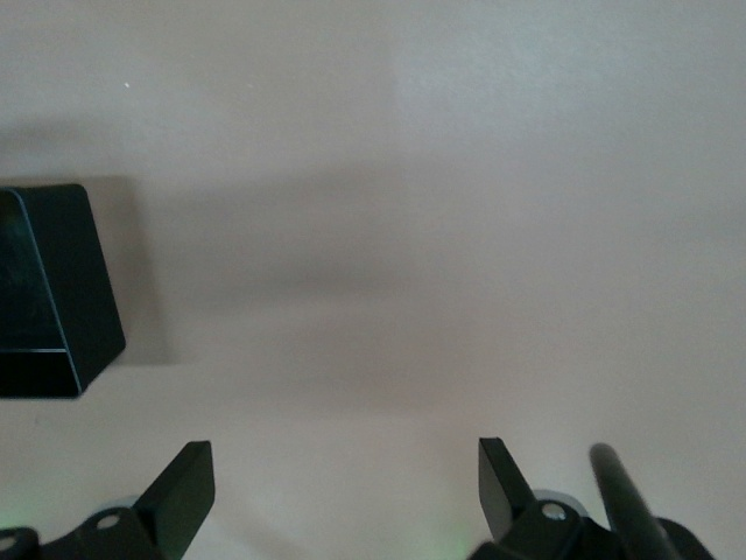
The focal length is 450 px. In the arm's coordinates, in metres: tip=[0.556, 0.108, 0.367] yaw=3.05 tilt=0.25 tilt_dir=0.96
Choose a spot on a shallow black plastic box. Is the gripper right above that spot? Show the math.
Shallow black plastic box: pixel (61, 327)
Going straight down, the gripper lands at: (403, 227)
Gap right in the image ~ -0.353 m
Gap up in the image ~ -0.084 m
Image right, in the arm's axes = (cos(yaw), sin(yaw)) = (cos(3.05), sin(3.05)) = (-0.996, 0.091)
Image up, in the arm's axes = (-sin(yaw), cos(yaw)) = (-0.091, -0.996)
Move = gap right * image right + gap up * image up = -0.353 * (-0.996, 0.091) + (-0.084) * (-0.091, -0.996) = (0.359, 0.052) m
Target = tip + move = (0.556, 0.108) + (0.359, 0.052) = (0.915, 0.160) m
Distance to move = sqrt(0.359**2 + 0.052**2) = 0.363 m
Lined up (within 0.02 m)? 0.363 >= 0.02, so no
